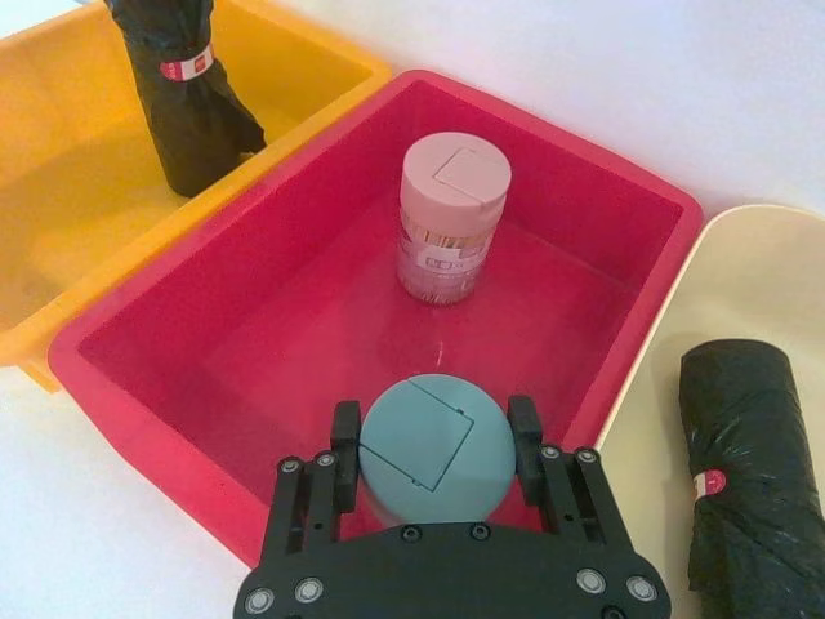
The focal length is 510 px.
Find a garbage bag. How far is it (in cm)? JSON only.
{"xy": [201, 128], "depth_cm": 26.6}
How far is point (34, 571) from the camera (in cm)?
20.6
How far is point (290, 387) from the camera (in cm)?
25.2
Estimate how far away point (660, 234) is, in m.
0.265
